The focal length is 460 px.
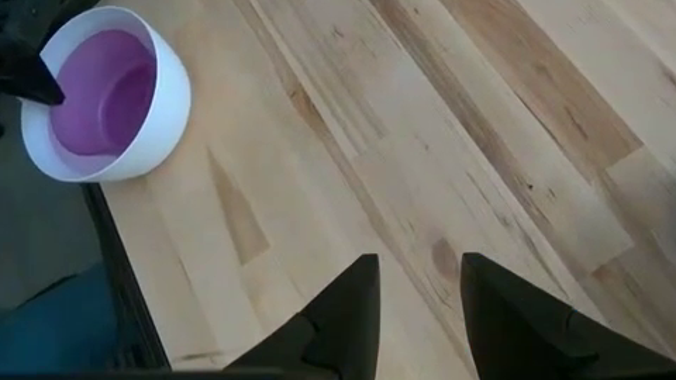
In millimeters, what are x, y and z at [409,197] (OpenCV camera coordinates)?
(55, 6, 348)

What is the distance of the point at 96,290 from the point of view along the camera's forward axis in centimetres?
72.5

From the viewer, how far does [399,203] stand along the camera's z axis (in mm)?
351

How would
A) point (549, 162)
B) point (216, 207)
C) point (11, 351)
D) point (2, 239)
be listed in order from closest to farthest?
point (549, 162) < point (216, 207) < point (11, 351) < point (2, 239)

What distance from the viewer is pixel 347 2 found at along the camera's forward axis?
1.324ft

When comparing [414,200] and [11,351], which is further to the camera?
[11,351]

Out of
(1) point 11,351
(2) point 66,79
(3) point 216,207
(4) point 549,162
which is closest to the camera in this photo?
(4) point 549,162

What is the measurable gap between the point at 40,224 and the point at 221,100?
1.675 meters

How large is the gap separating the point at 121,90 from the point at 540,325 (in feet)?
1.645

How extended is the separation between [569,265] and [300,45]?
28.8 cm

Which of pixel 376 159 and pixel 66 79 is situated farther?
pixel 66 79

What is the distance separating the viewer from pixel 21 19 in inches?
13.80

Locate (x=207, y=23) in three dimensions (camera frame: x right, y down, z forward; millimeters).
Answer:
(-128, -165, 468)

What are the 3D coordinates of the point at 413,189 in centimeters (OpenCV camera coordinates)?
(5.8, -0.1, 34.8)

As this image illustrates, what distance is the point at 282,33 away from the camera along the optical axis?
427mm

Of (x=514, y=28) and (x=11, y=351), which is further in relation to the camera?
(x=11, y=351)

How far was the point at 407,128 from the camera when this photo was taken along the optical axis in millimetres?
359

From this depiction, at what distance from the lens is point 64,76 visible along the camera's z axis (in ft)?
1.530

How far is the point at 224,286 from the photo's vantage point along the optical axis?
0.405 meters

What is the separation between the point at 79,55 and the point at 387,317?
384 millimetres

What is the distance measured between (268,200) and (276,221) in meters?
0.021

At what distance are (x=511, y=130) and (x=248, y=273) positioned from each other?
243 mm

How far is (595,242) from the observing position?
0.948ft
